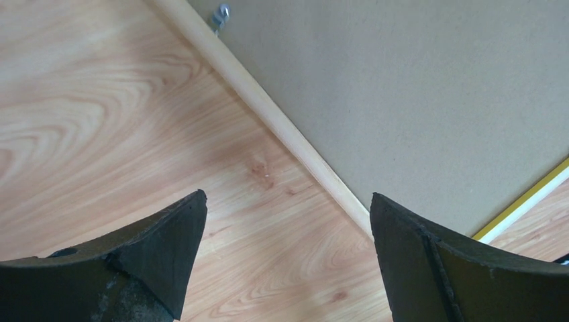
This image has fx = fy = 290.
- Is it more than 400 millimetres from the camera to the point at (240, 122)?
- No
- Is it more than 100 millimetres from the camera to the point at (546, 16)?
- Yes
- Is it more than 100 millimetres from the camera to the point at (166, 176)?
- Yes
